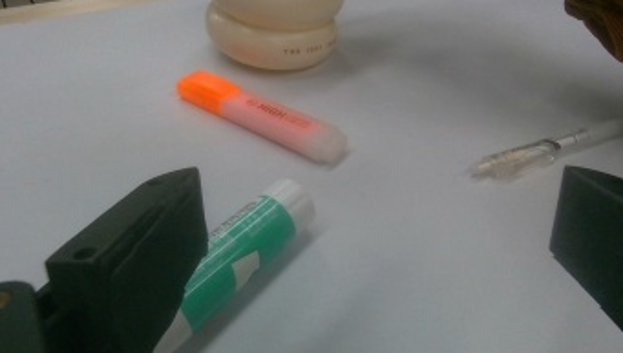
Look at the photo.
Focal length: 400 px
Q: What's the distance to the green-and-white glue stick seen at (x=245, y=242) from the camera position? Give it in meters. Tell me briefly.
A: 0.161 m, roughly.
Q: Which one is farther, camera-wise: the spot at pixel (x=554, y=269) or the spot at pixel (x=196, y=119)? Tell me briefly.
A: The spot at pixel (x=196, y=119), by depth.
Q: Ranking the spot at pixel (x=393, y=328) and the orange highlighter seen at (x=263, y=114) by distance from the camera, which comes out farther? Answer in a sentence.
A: That's the orange highlighter seen at (x=263, y=114).
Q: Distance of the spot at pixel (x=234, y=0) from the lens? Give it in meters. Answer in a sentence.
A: It's about 0.264 m away.
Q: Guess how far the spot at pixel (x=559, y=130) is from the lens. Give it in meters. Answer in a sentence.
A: Its depth is about 0.266 m.
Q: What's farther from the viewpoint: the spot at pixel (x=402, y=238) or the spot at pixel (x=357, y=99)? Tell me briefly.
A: Farther: the spot at pixel (x=357, y=99)
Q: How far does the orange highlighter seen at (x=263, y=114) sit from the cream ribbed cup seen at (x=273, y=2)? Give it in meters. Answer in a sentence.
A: That's roughly 0.078 m.
